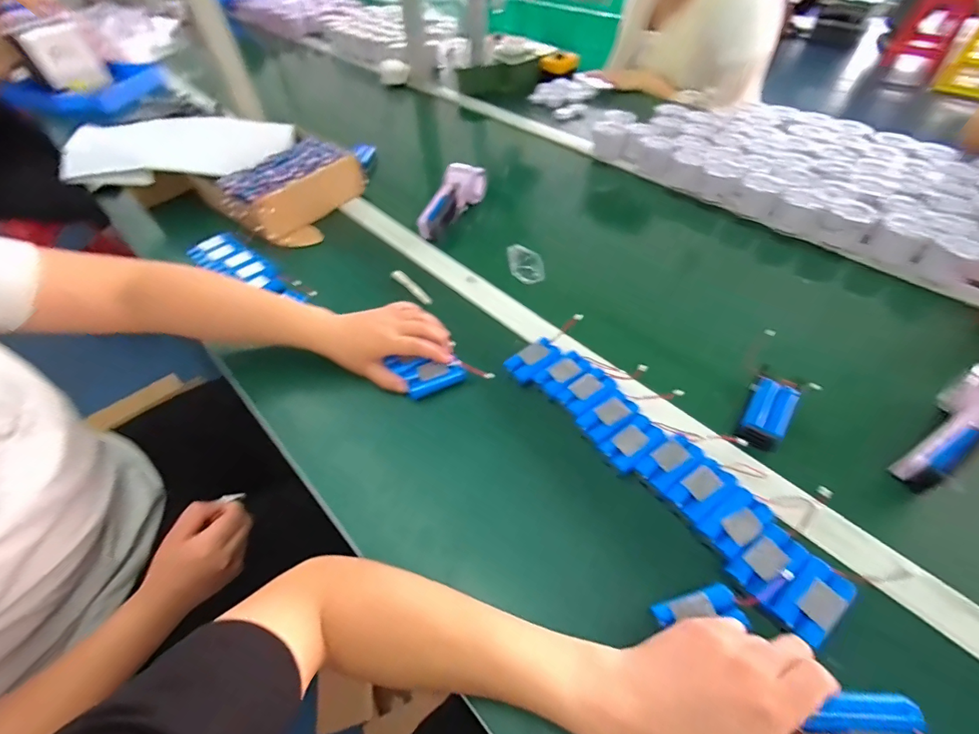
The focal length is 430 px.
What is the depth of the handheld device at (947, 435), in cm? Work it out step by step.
Opposite edges: (978, 364), (899, 481)
Actual span: about 13.5 cm
Span in the image = sqrt((978 - 899)^2 + (481 - 364)^2) = 141 px
Distance from the camera = focal length * actual span / span in the image = 430 * 13.5 / 141 = 41.2 cm
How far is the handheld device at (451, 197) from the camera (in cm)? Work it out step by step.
Opposite edges: (474, 166), (431, 241)
Actual span: about 14.2 cm
Span in the image = sqrt((474 - 431)^2 + (241 - 166)^2) = 86 px
Distance from the camera = focal length * actual span / span in the image = 430 * 14.2 / 86 = 71.0 cm
